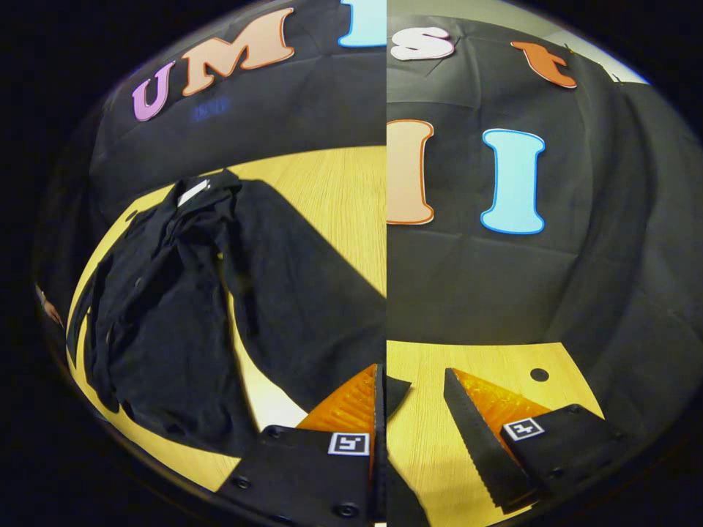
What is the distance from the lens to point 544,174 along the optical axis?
16.60 inches

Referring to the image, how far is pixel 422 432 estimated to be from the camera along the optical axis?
0.313 meters

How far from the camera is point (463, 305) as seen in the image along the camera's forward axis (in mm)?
575

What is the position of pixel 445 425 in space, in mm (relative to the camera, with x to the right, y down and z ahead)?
(163, 332, 318)

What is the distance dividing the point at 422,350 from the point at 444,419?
226 mm

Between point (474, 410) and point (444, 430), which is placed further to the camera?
point (444, 430)

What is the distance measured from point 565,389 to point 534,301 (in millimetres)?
287

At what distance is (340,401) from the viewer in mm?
88

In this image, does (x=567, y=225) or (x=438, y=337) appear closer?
(x=567, y=225)

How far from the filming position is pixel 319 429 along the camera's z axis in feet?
0.214

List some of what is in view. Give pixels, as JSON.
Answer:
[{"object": "garment", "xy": [159, 329]}, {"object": "cuff", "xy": [397, 388]}]

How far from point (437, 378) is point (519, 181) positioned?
1.855ft

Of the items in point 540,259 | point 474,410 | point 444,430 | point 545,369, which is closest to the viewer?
point 474,410

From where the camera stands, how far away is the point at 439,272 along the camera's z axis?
0.583 metres

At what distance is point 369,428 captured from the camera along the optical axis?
66mm

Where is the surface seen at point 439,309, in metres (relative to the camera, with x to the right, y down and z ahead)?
(0.233, 0.138, 0.602)

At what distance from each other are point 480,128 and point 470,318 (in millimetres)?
574

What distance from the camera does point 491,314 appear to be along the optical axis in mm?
552
